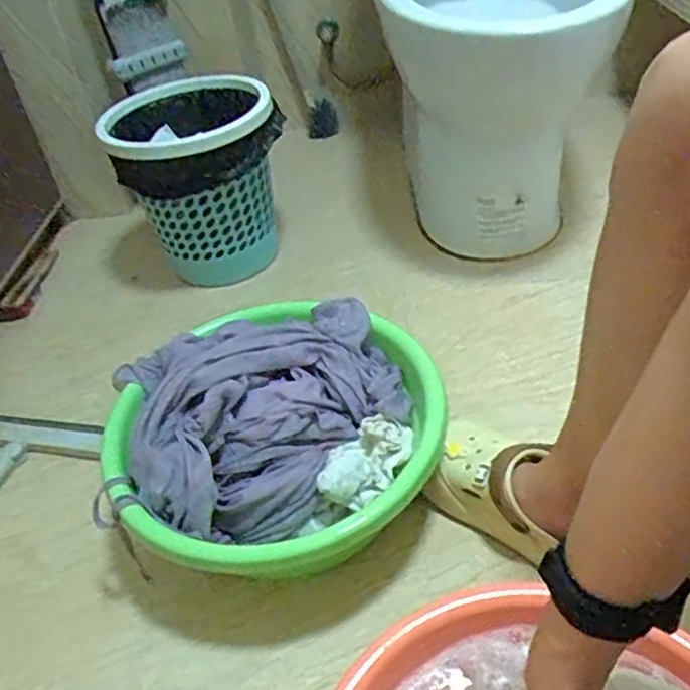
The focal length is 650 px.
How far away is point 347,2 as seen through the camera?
1537 millimetres

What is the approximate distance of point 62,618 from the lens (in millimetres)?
692

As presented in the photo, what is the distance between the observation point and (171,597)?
692 mm

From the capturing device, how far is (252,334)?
0.757m

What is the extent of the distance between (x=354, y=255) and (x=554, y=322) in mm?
350

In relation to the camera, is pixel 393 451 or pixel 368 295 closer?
pixel 393 451

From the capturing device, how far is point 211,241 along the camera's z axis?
39.93 inches

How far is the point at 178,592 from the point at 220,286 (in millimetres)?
527

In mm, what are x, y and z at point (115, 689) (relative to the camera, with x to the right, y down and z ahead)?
(-222, 333, 632)

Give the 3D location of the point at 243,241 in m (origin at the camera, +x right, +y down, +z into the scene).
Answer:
(-0.163, -0.166, 1.053)

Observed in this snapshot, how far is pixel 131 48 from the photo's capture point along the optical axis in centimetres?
103.2

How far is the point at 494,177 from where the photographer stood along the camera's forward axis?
1.050 meters

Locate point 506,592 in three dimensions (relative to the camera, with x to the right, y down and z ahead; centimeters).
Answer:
(13.3, 20.4, 53.7)

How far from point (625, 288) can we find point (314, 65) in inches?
47.24

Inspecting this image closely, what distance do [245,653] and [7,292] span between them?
74.0 cm

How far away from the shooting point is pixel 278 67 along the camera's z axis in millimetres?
1374

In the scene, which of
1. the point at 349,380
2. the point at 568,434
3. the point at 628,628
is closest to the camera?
the point at 628,628

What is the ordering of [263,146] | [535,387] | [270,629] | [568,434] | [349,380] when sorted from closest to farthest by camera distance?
1. [568,434]
2. [270,629]
3. [349,380]
4. [535,387]
5. [263,146]

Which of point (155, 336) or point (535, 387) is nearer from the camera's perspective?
point (535, 387)

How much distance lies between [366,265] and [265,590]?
574mm

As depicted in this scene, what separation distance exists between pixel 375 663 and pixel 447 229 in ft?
2.582

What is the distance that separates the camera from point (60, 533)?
2.551 ft
